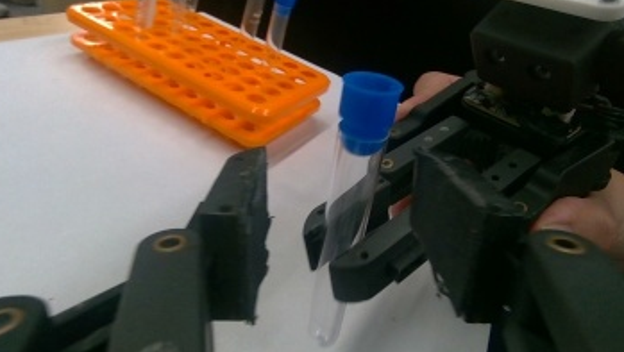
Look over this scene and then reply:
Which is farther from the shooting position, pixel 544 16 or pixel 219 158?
pixel 219 158

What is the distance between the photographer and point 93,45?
37.1 centimetres

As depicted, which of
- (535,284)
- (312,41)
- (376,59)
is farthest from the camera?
(312,41)

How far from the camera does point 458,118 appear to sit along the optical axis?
17.8 centimetres

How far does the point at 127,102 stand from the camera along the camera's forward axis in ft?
1.141

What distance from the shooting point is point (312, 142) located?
38.1cm

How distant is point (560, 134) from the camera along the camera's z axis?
15.0cm

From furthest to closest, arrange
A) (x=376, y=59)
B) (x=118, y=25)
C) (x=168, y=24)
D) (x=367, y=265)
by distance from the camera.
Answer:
(x=376, y=59) → (x=168, y=24) → (x=118, y=25) → (x=367, y=265)

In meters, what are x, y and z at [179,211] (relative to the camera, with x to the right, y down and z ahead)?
(-0.090, 0.024, 0.260)

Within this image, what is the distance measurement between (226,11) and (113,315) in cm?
139.6

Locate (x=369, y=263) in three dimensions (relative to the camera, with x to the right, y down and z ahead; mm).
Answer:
(18, 28, 126)

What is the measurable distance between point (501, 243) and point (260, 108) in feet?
0.836

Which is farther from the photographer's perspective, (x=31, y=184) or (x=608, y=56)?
(x=31, y=184)

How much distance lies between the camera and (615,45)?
12.9 cm

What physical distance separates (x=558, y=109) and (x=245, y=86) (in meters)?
0.239

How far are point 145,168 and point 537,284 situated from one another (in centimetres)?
27.4

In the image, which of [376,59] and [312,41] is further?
[312,41]

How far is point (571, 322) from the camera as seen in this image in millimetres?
53

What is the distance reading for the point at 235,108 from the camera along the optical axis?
0.310 meters

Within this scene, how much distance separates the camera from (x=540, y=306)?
0.062m

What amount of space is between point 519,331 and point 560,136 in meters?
0.108

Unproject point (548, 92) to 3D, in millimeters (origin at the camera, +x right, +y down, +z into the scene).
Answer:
(88, -31, 145)

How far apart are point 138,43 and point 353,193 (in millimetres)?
299
